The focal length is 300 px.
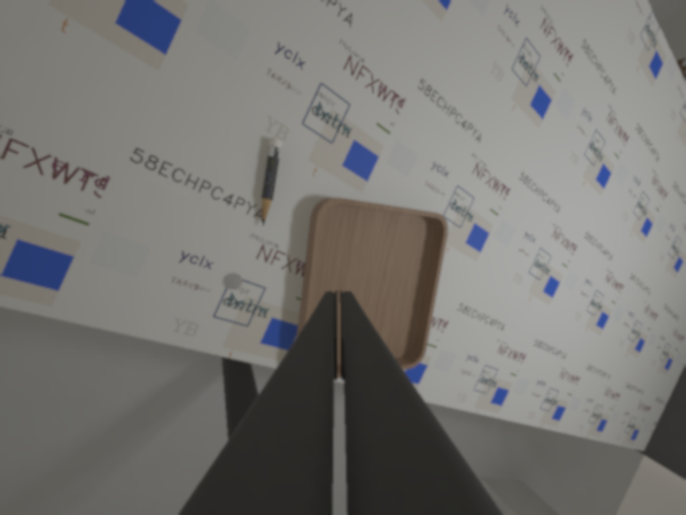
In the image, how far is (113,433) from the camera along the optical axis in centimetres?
97.5

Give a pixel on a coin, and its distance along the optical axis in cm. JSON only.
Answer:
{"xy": [233, 280], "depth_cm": 34.9}

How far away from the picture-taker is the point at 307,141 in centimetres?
35.4

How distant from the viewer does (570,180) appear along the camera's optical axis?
0.566 meters

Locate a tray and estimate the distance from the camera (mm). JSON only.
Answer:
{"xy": [377, 268], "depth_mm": 426}

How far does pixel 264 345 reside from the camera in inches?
15.07

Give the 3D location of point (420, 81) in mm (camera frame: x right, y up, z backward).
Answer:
(103, 236, -398)

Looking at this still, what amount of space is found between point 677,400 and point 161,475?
1.790m

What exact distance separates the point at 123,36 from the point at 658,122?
3.186 ft

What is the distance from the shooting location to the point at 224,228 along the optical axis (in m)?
0.336

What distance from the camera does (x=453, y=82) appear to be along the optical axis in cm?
42.0

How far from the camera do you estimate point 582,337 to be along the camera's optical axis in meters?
0.698

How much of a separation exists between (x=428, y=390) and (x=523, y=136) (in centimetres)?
46.2

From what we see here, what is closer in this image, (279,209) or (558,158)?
(279,209)

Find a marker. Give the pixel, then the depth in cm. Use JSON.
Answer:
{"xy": [271, 175], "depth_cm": 33.2}

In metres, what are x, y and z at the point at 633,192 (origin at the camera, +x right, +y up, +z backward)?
(0.648, 0.145, -0.664)

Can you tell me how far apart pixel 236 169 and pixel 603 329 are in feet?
2.957

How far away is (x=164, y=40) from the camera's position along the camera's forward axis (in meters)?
0.282

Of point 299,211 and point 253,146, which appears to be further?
point 299,211
